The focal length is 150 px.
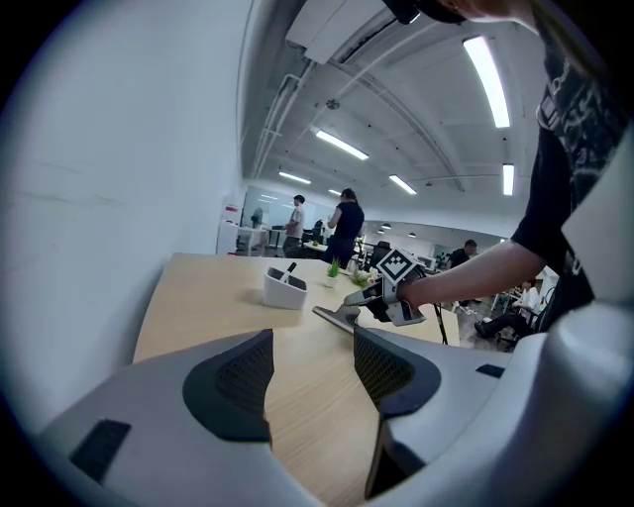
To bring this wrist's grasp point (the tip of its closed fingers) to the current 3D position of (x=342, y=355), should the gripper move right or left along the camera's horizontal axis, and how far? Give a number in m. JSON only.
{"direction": "right", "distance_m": 0.043}

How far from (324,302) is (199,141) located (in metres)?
1.180

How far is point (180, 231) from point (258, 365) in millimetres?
1073

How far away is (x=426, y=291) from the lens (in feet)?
0.865

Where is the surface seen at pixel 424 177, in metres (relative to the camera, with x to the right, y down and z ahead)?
(3.529, -2.573, 3.951)

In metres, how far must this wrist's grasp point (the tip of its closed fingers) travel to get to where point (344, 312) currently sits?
0.305

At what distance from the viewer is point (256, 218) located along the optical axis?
15.383 ft

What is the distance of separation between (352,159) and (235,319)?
5.367 m

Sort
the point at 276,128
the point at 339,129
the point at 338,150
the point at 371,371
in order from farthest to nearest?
the point at 338,150
the point at 339,129
the point at 276,128
the point at 371,371

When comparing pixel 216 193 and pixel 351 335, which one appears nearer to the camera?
pixel 351 335

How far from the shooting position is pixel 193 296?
326mm

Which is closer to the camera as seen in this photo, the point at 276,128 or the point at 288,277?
the point at 288,277

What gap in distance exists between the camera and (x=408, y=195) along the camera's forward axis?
4.741m

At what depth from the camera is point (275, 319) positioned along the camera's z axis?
1.115 feet

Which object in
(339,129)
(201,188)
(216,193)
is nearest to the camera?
(201,188)

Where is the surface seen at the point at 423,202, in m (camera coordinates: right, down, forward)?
(3.755, -1.891, 4.451)

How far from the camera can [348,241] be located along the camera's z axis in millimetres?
2041

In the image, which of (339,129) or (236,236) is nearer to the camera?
(236,236)

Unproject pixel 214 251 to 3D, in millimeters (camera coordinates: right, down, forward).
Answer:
(-1575, -80, 2060)

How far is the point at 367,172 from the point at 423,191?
2159 mm

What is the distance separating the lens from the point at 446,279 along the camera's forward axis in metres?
0.246

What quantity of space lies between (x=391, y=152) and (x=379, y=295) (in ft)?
15.248

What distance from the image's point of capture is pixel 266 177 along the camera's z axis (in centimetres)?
504.5

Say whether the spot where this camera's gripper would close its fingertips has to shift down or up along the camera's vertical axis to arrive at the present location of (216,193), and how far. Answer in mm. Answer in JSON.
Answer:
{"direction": "up", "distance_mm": 828}

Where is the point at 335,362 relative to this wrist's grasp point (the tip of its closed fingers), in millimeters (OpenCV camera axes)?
(27, 144, 131)

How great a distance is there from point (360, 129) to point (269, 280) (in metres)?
4.115

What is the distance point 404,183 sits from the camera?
3.468 metres
